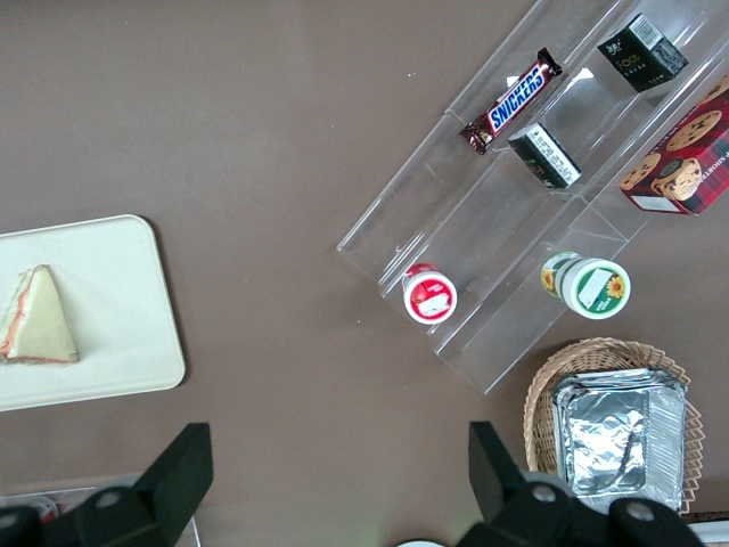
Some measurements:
distance from the spot at (308, 329) to the spot at (299, 230) (millimeters)?
Roughly 141 millimetres in a straight line.
Distance of the spot at (308, 329) from the lens (millimeters)?
I'd estimate 640 millimetres.
which one closer to camera, the spot at (599, 284) or the spot at (242, 364)?
The spot at (599, 284) is closest.
What's the camera depth reading for the spot at (473, 54) (millimeters)?
569 millimetres from the camera.
Give an estimate of the distance between the spot at (242, 364) and the spot at (599, 284). Report lengths in millimeters.
Roughly 481 millimetres in a straight line.
What depth would a depth sensor at the camera report for the spot at (299, 230) (millimeters)?
The depth is 616 millimetres.
Are the camera and the spot at (407, 100) separated by more than 1100 millimetres?
No.
